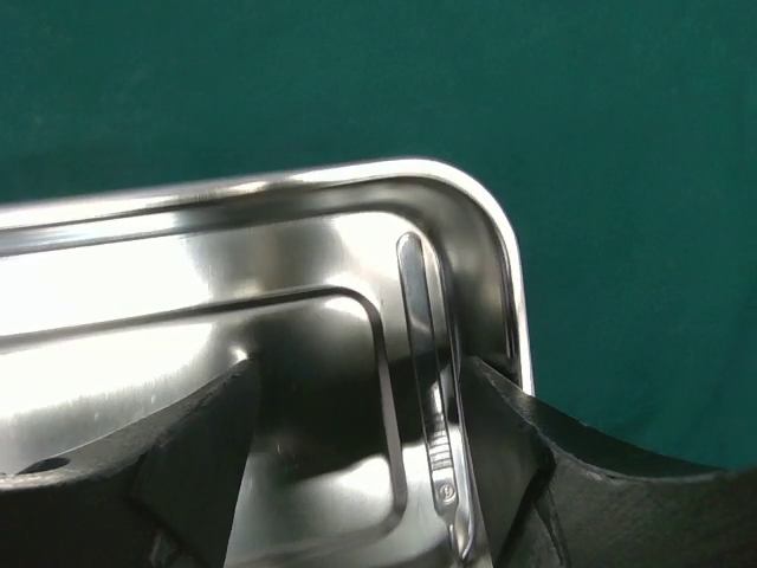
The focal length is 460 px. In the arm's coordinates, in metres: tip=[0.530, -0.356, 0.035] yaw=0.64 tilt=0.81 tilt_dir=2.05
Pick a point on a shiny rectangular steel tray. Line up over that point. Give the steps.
Shiny rectangular steel tray: at (361, 275)
Going straight down, the gripper lands at: (360, 363)
Offset right in the picture ~ -0.001 m
Offset up in the picture ~ 0.029 m
Picture right, in the arm's axes = (cos(yaw), sin(yaw)) = (cos(0.64), sin(0.64)) = (0.802, 0.597)
Picture up, in the arm's axes = (-sin(yaw), cos(yaw)) = (-0.597, 0.802)
Move = offset right * picture right + offset up * picture up = -0.001 * (0.802, 0.597) + 0.029 * (-0.597, 0.802) = (-0.018, 0.023) m
Goal = tip + move = (0.530, -0.356) + (-0.018, 0.023) = (0.512, -0.333) m
Distance to move = sqrt((-0.018)**2 + 0.023**2) = 0.029 m
Lined up to begin with (within 0.02 m)? 0.029 >= 0.02, so no
